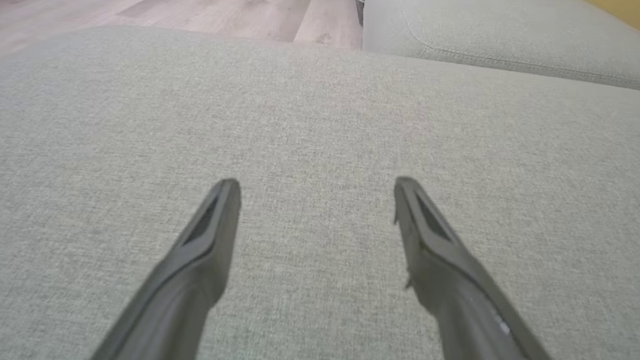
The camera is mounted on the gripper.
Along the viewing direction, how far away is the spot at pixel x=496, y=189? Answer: 22.9 centimeters
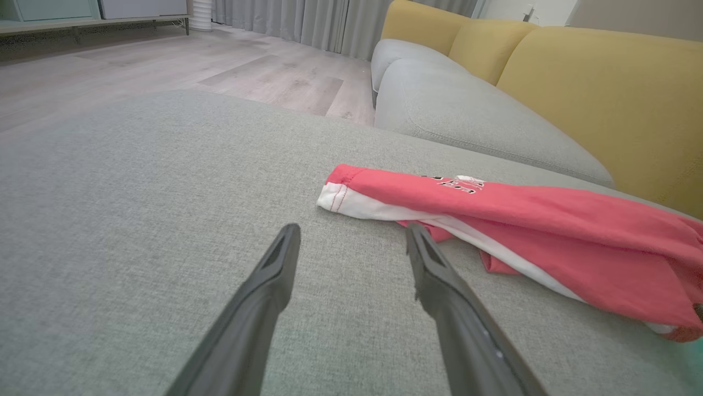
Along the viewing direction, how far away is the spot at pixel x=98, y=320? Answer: 12.4 centimeters
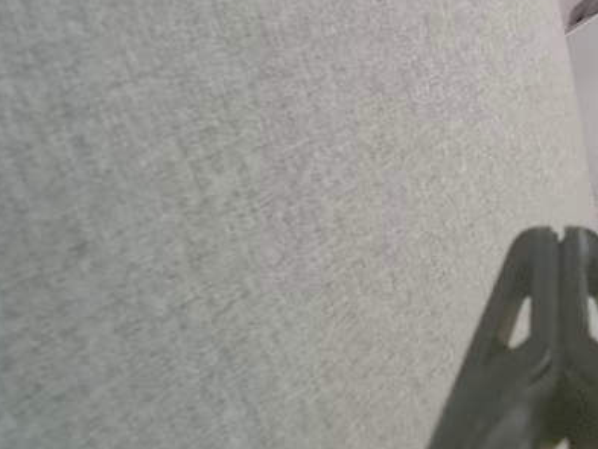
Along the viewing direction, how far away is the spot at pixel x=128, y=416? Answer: 14.1 centimeters
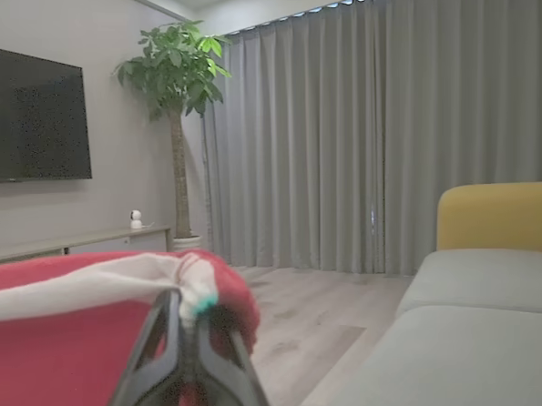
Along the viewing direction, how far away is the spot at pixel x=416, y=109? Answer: 353.7 centimeters
